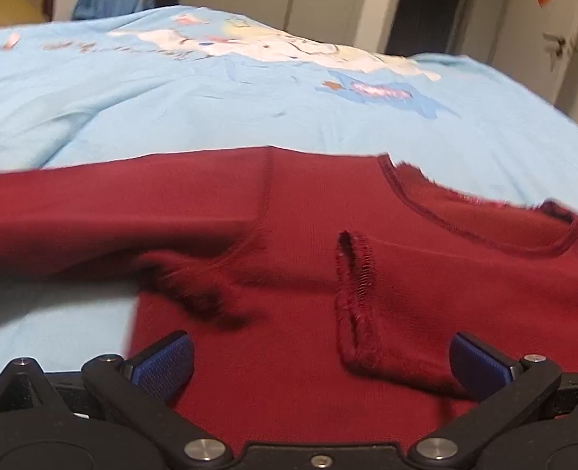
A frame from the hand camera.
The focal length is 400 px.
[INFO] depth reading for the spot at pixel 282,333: 16.9 cm.
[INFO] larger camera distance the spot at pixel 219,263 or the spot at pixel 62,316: The spot at pixel 219,263.
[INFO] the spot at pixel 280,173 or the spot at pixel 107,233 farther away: The spot at pixel 280,173.
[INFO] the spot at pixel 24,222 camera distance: 14.8 cm.
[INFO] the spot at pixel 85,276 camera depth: 17.1 cm.
